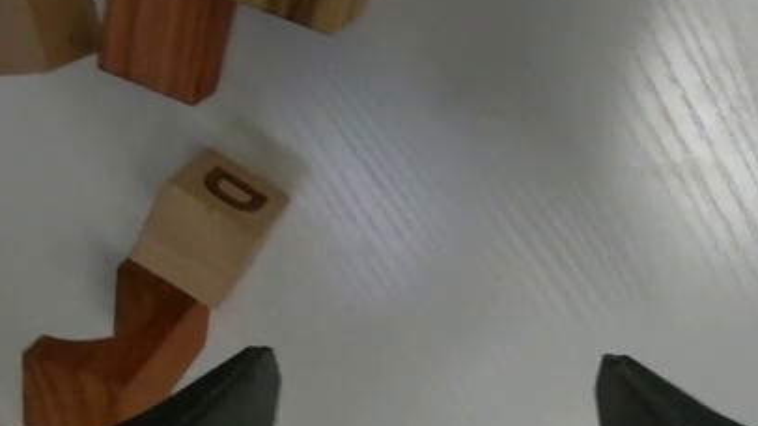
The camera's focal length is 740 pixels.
Question: Is a rightward move in the image the correct choice for getting from the larger lettered cube near x=213, y=213 to the smaller cube near x=10, y=12?
Answer: no

Question: If the photo were flipped horizontally, which side would the larger lettered cube near x=213, y=213 be on, left or right?
Answer: right

Question: After a quarter turn clockwise of the image, which of the smaller cube near x=10, y=12 or the larger lettered cube near x=213, y=213 lies closer to the left edge?
Answer: the larger lettered cube

Question: Sorting the image centre and the smaller cube near x=10, y=12 by x ascending, which comes first, the centre or the object?
Answer: the object

